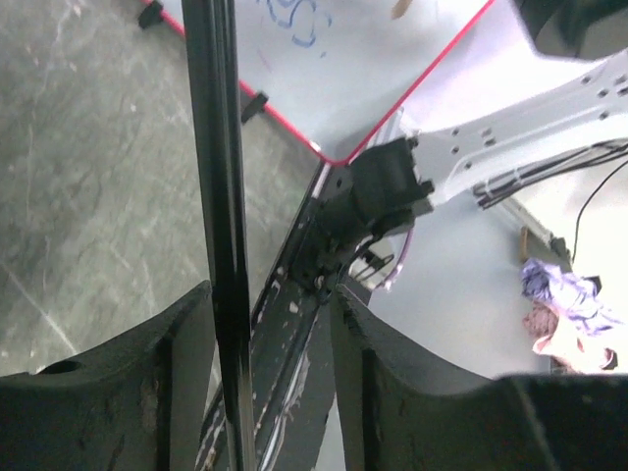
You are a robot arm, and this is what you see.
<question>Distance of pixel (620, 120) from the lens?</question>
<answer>35.2 centimetres.</answer>
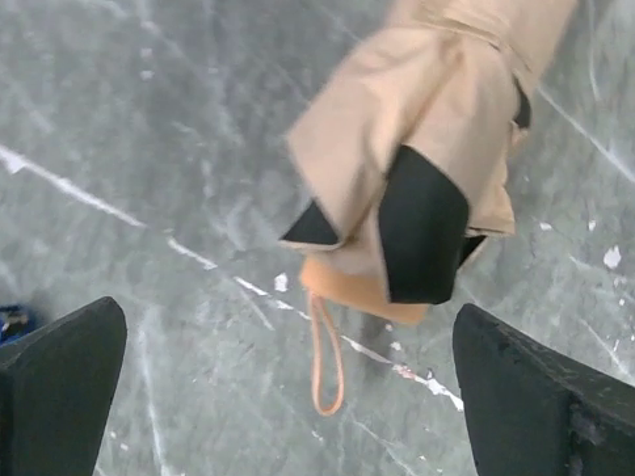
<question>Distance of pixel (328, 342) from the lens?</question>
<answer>26.3 centimetres.</answer>
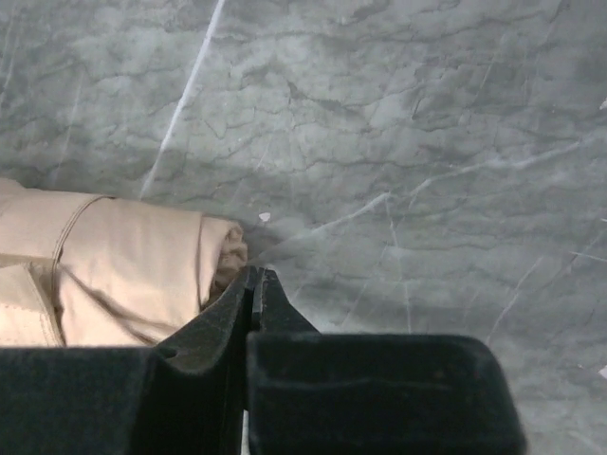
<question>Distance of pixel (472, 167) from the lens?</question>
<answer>14.3 centimetres.</answer>
